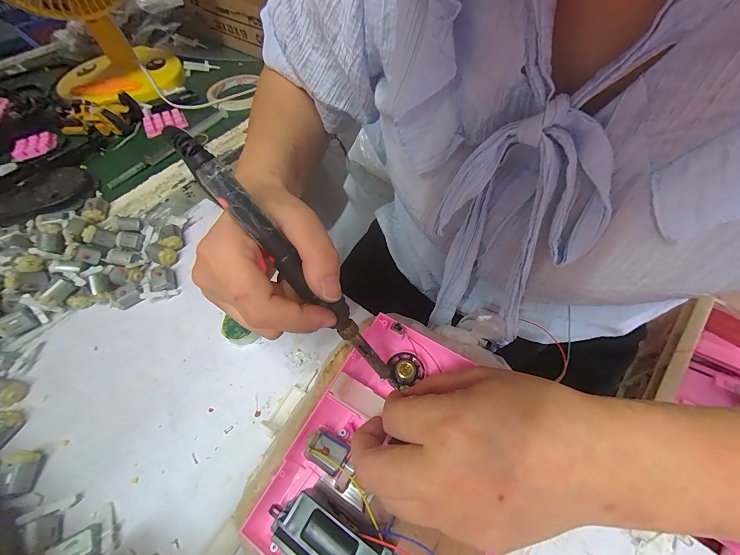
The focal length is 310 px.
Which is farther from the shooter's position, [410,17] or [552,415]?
[410,17]

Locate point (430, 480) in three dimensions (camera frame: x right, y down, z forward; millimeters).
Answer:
(28, 92, 141)

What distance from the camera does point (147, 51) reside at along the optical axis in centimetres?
57.3

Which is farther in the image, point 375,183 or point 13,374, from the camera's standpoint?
point 375,183

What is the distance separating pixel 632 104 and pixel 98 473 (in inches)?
16.19

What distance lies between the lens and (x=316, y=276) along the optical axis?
0.172 metres

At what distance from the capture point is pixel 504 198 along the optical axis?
211mm

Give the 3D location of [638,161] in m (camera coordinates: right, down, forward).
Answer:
(0.139, -0.060, 0.161)

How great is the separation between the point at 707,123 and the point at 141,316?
0.425m

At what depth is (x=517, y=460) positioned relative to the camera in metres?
0.136

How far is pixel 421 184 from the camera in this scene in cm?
24.7

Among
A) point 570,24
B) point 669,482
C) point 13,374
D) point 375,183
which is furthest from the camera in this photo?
point 375,183

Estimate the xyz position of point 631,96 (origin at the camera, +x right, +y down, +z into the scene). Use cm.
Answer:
(12.3, -8.5, 14.6)

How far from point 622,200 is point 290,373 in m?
0.264

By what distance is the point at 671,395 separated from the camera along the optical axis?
49.7 centimetres

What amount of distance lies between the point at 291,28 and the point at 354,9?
0.280 feet

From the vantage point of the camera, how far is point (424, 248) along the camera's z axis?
33.7 cm

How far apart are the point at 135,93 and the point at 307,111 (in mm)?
365

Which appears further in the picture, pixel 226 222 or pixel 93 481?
pixel 93 481

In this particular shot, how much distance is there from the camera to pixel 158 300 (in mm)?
315

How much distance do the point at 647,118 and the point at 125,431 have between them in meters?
0.397

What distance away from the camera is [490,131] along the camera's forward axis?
0.192 metres

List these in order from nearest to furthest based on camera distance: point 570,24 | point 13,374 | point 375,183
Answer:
point 570,24, point 13,374, point 375,183
